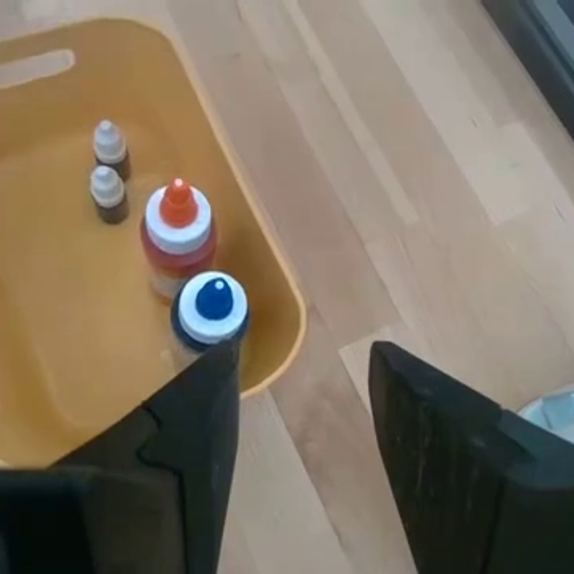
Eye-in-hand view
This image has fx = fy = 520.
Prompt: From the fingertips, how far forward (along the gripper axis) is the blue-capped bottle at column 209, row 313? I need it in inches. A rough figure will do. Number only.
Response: 4

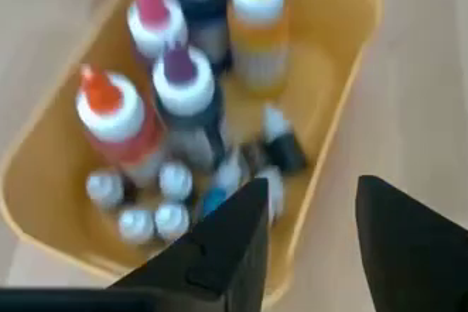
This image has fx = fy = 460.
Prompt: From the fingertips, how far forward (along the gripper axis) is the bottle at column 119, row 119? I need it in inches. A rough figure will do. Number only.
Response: 4

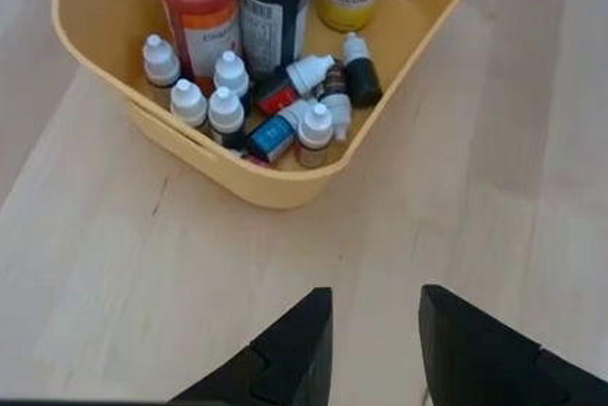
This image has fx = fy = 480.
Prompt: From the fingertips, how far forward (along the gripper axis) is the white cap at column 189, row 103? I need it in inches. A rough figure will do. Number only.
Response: 5

